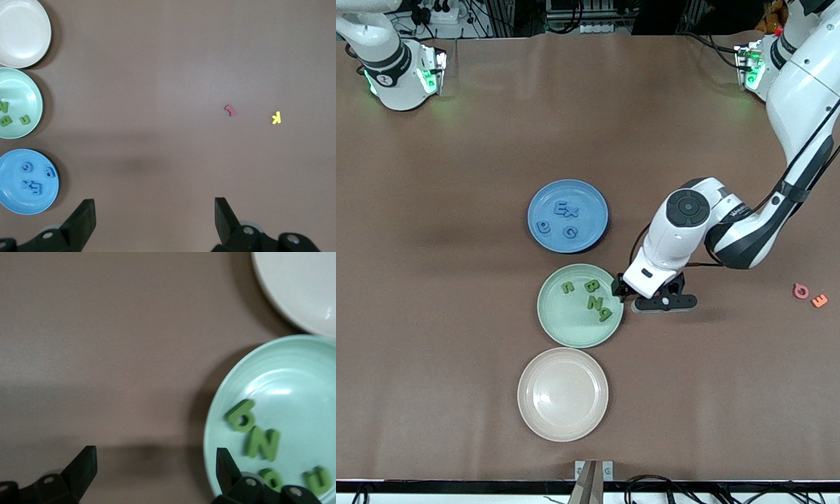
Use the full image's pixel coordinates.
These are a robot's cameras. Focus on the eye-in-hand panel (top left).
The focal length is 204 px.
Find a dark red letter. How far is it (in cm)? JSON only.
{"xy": [230, 109], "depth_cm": 56.0}
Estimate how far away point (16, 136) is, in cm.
56.9
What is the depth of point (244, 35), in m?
0.54
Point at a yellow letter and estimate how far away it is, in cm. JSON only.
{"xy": [276, 118], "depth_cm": 55.6}
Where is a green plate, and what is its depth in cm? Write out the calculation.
Position in the image: (21, 84)
Endpoints: (21, 71), (21, 137)
Size in the image = 137 - 71 = 66 px
Real size ≈ 18.3 cm
Depth = focal length × real size / size in the image = 204 × 18.3 / 66 = 56.6 cm
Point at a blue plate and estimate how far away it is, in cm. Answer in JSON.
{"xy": [46, 196], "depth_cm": 60.2}
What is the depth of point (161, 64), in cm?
55.8
